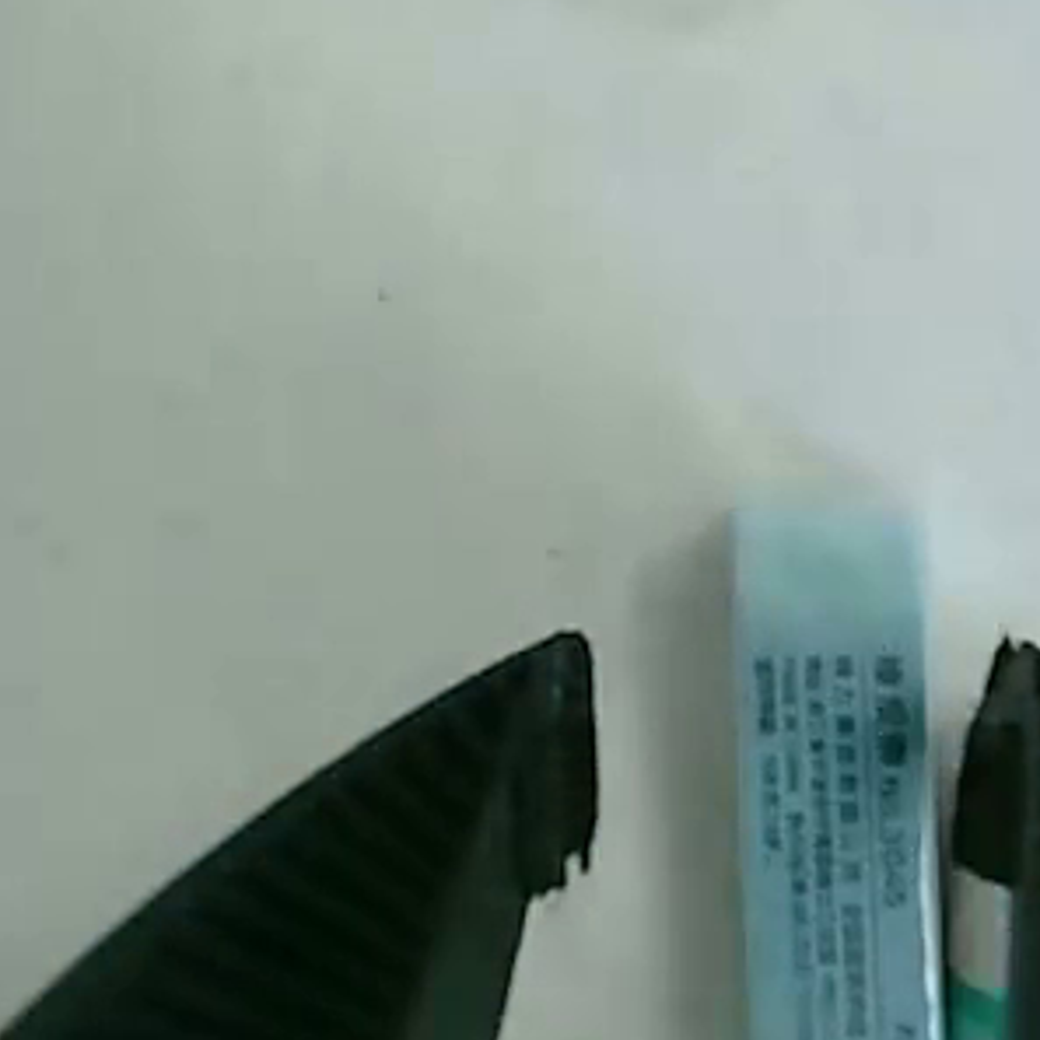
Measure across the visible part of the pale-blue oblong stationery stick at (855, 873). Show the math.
True size ≈ 1.6 cm
Endpoints: (745, 879), (937, 870)
Size in pixels = sqrt((937 - 745)^2 + (879 - 870)^2) = 192 px
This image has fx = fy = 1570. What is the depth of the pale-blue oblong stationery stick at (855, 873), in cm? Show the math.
Distance from the camera = focal length * true size / size in pixels = 1570 * 1.6 / 192 = 13.1 cm
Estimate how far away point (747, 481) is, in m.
0.144
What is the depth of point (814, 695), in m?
0.131
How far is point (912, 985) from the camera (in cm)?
13.1
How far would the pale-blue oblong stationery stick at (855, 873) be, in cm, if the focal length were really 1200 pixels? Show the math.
Distance from the camera = focal length * true size / size in pixels = 1200 * 1.6 / 192 = 10.0 cm
